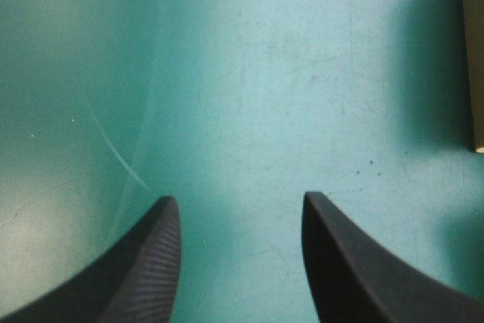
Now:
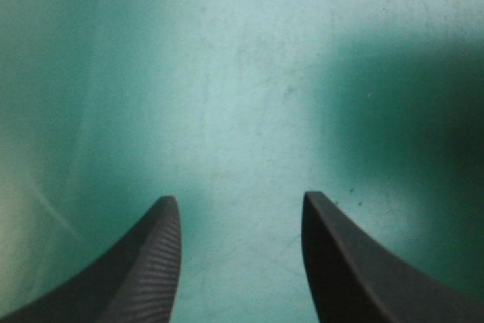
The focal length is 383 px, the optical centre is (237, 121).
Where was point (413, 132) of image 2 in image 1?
[424, 113]
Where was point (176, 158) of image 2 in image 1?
[219, 132]
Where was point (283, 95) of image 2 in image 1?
[307, 81]
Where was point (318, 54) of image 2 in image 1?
[337, 48]
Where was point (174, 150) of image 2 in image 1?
[217, 125]
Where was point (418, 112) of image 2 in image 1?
[429, 96]
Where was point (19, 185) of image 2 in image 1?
[101, 149]
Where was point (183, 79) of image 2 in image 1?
[224, 69]
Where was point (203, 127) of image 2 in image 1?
[240, 107]
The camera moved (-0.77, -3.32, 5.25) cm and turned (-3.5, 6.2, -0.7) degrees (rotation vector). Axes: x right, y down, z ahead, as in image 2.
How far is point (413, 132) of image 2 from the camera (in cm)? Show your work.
In image 1: (424, 113)
Lens distortion: small
Corrected for the turn = (424, 113) rotated by (3.5, -6.2, 0.7) degrees = (376, 92)
Shift in y = 92 - 132 = -40 px
Pixels from centre = 92 - 121 = -29 px
Depth = (focal length * move down - pixels from centre * move ahead) / shift = (383 * (-3.32) - (-29) * 5.25) / (-40) = (-1271.56 - (-152.25)) / (-40) = -1119.31 / (-40) = 28.0 cm
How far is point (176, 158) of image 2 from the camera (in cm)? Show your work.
In image 1: (219, 132)
Lens distortion: small
Corrected for the turn = (219, 132) rotated by (3.5, -6.2, 0.7) degrees = (177, 108)
Shift in y = 108 - 158 = -50 px
Pixels from centre = 108 - 121 = -13 px
Depth = (focal length * move down - pixels from centre * move ahead) / shift = (383 * (-3.32) - (-13) * 5.25) / (-50) = (-1271.56 - (-68.25)) / (-50) = -1203.31 / (-50) = 24.1 cm
